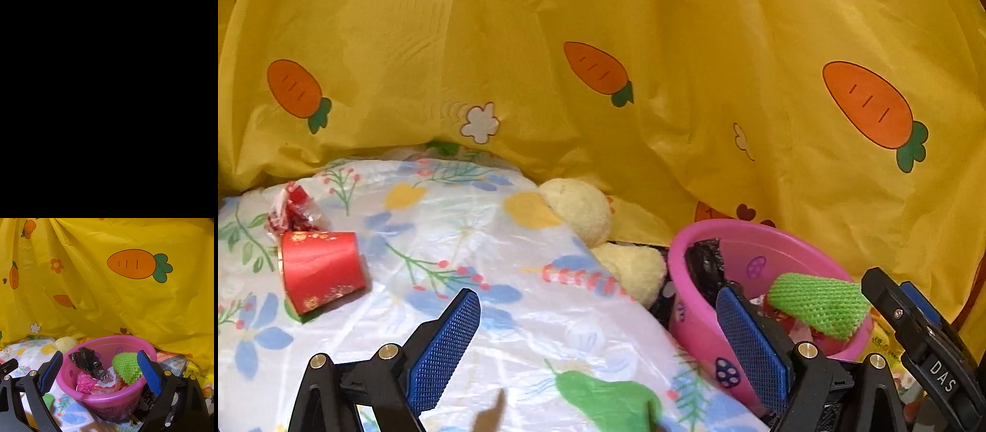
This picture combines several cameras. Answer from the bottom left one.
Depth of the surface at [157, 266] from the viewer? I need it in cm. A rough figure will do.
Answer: 17
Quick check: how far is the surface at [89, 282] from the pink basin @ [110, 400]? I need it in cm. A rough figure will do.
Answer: 35
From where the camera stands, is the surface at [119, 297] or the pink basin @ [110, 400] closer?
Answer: pink basin @ [110, 400]
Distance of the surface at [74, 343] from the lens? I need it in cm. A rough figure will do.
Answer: 48
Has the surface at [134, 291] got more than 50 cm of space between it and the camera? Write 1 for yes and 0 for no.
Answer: 0
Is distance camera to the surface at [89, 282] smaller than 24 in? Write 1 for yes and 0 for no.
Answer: 1
